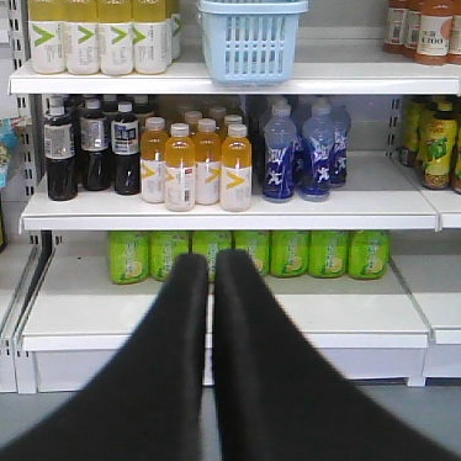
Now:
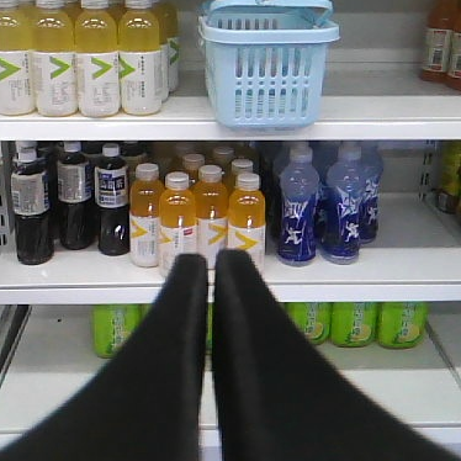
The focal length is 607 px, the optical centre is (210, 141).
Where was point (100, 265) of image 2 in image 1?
[116, 201]
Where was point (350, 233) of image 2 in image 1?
[322, 176]
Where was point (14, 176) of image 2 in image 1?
[46, 127]
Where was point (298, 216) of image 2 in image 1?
[279, 160]
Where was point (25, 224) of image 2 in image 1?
[54, 168]
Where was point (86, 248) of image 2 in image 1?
[104, 190]
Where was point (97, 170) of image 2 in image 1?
[114, 123]
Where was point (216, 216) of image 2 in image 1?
[211, 160]
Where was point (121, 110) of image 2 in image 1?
[134, 70]
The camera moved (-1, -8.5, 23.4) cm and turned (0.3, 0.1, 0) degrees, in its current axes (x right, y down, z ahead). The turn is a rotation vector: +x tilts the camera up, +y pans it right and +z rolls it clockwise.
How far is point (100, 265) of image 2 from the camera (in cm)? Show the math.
In image 1: (116, 201)
Lens distortion: small
With the camera's turn undone = (116, 201) rotated by (-0.3, -0.1, 0) degrees = (115, 204)
Shift in y = 204 - 265 = -61 px
Pixels from centre = 204 - 141 = 63 px
Depth = (focal length * move down - pixels from centre * move ahead) / shift = (607 * (-8.5) - 63 * 23.4) / (-61) = (-5159.5 - 1474.2) / (-61) = -6633.7 / (-61) = 108.7 cm
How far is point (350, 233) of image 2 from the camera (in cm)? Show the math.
In image 1: (322, 176)
Lens distortion: small
With the camera's turn undone = (322, 176) rotated by (-0.3, -0.1, 0) degrees = (321, 179)
Shift in y = 179 - 233 = -54 px
Pixels from centre = 179 - 141 = 38 px
Depth = (focal length * move down - pixels from centre * move ahead) / shift = (607 * (-8.5) - 38 * 23.4) / (-54) = (-5159.5 - 889.2) / (-54) = -6048.7 / (-54) = 112.0 cm
